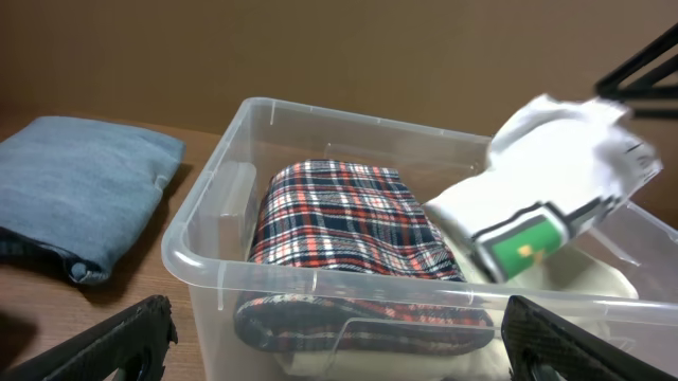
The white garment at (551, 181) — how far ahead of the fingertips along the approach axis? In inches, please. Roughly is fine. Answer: 8
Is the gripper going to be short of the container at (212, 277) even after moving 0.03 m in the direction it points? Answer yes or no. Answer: Yes
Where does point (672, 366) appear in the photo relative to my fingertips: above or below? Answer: Below
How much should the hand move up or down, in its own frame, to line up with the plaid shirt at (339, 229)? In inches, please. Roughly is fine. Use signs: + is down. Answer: 3
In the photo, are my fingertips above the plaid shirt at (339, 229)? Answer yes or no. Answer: No
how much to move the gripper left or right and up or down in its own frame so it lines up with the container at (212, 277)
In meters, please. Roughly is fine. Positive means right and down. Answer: [-0.06, 0.03]
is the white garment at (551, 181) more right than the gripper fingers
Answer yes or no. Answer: Yes
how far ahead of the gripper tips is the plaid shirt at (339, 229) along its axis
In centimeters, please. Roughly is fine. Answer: 16
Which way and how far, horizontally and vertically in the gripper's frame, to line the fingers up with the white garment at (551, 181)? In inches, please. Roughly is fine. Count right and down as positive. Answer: [7, 2]
